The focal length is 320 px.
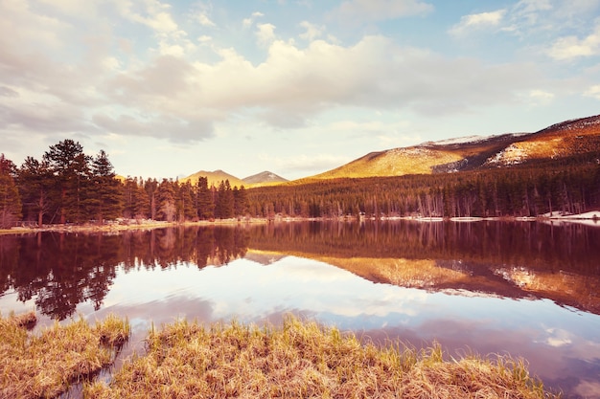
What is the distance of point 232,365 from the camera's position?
8734 mm

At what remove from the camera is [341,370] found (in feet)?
28.0

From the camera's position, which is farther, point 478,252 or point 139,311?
point 478,252

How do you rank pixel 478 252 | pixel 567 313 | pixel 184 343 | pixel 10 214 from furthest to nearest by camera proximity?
pixel 10 214 → pixel 478 252 → pixel 567 313 → pixel 184 343

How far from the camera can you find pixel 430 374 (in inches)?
312

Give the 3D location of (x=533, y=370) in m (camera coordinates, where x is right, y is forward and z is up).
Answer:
(6.85, 9.34, -5.04)

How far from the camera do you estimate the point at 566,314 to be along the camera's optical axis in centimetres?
1430

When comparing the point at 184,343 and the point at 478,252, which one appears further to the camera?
the point at 478,252

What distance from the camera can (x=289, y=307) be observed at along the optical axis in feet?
53.9

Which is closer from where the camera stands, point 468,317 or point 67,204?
point 468,317

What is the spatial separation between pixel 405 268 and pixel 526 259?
37.6 feet

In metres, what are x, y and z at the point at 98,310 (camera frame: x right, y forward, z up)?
(-9.86, 15.55, -5.44)

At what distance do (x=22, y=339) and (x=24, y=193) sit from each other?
82.4 meters

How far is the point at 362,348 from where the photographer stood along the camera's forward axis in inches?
397

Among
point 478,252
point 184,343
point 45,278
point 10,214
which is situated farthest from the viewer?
point 10,214

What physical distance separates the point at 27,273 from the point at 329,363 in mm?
26381

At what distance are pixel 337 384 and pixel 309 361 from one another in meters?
1.27

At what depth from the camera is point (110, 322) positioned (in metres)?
12.1

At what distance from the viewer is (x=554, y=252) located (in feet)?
106

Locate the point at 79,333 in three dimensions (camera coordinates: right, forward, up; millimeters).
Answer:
(-7572, 10898, -4599)

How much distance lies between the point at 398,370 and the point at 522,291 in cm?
1453

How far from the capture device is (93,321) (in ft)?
45.0

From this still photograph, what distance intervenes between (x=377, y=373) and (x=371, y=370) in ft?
0.57
